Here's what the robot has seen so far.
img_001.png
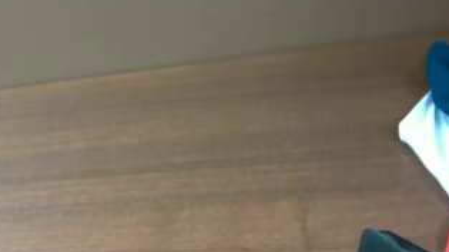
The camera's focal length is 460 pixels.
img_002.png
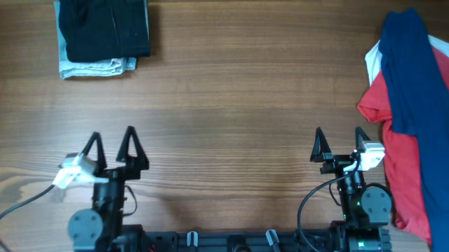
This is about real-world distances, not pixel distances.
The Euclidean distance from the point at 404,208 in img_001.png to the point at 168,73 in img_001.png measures 33.1 cm.
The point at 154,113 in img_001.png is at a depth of 51.8 cm.
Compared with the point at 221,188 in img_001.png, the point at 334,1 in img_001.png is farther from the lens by 18.4 cm.
